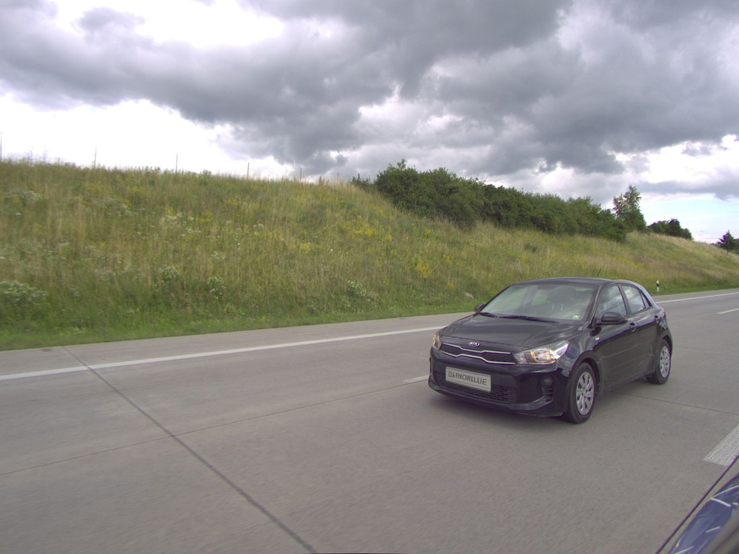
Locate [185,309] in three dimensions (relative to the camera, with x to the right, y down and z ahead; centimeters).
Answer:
(-592, 99, 1458)

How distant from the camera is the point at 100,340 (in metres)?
9.69

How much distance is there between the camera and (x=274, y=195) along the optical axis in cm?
2920

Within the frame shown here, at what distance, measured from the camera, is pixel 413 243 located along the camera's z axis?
3007 centimetres

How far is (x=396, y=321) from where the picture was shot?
47.0 feet

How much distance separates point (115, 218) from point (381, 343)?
47.9 ft

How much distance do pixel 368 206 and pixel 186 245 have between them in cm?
1706

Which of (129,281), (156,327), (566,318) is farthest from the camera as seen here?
(129,281)

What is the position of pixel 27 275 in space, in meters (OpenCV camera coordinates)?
(-9.90, -0.05, 13.00)

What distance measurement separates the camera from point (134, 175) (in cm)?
2383

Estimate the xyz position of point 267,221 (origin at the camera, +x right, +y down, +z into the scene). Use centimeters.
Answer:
(-553, -287, 2454)

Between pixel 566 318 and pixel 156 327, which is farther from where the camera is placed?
pixel 156 327

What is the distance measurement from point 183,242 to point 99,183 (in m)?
6.30

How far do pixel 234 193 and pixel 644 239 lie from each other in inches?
2950

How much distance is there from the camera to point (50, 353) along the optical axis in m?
8.10

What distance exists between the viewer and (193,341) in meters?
9.78

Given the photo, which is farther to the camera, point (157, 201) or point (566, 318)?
point (157, 201)

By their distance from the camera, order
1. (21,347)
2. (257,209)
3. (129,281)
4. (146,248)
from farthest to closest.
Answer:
(257,209)
(146,248)
(129,281)
(21,347)

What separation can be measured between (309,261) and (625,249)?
5419cm

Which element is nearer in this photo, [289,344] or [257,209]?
[289,344]

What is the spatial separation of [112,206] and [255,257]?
21.3 ft

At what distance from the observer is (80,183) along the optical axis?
20708mm

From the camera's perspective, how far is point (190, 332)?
1103 centimetres
